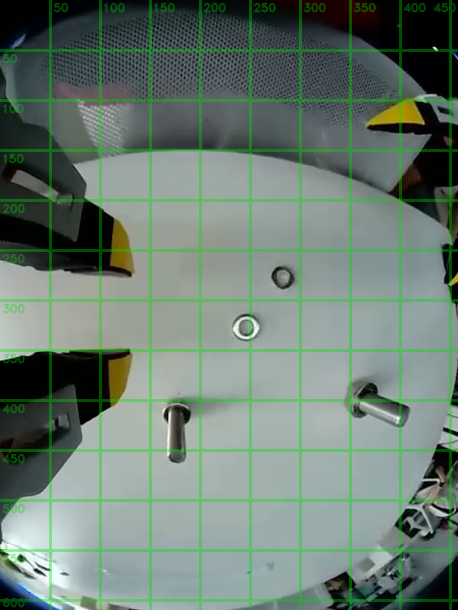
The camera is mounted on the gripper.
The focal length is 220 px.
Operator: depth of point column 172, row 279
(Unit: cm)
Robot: Roughly 14.5 cm.
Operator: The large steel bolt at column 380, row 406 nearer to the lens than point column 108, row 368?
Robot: No.
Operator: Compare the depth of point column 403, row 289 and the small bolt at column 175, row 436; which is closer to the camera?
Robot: The small bolt at column 175, row 436.
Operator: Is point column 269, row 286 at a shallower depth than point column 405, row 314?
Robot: Yes.
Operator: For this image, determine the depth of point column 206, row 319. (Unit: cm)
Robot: Roughly 14.9 cm.
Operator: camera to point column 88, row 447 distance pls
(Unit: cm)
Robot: Roughly 12.3 cm.
